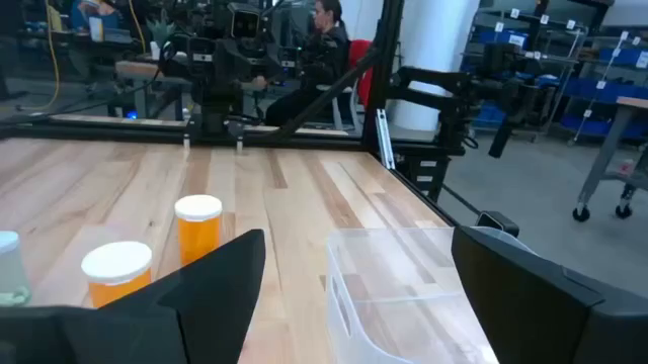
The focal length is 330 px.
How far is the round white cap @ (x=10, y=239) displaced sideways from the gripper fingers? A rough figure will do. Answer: left: 26 cm
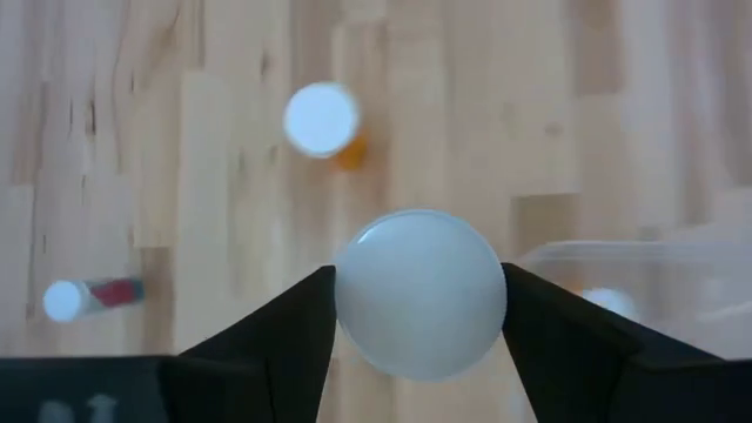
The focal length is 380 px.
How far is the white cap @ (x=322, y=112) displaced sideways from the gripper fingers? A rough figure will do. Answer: left: 5 cm
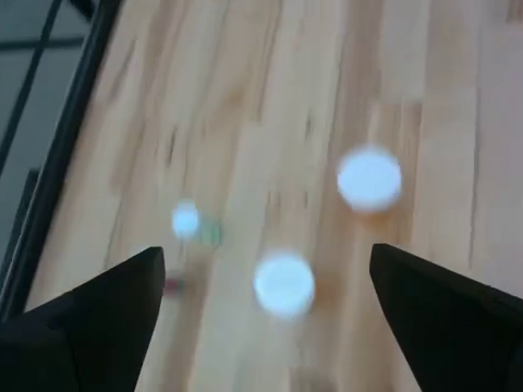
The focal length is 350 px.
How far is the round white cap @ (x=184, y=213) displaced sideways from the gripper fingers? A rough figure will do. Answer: left: 5 cm
